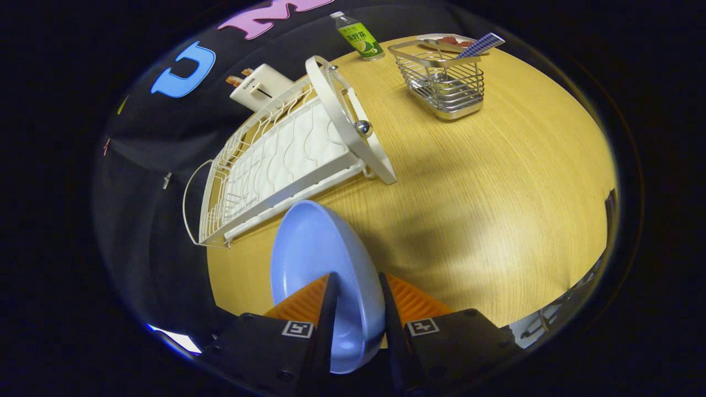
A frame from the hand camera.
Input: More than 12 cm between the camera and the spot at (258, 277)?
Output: Yes.
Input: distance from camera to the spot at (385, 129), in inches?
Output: I'd say 8.4 in.
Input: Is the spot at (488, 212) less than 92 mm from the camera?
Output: No.
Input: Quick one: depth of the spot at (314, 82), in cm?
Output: 9.4 cm or so.
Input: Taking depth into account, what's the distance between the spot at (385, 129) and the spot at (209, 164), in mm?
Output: Around 962 mm, point to point.
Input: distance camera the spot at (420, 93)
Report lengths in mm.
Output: Close to 175 mm.
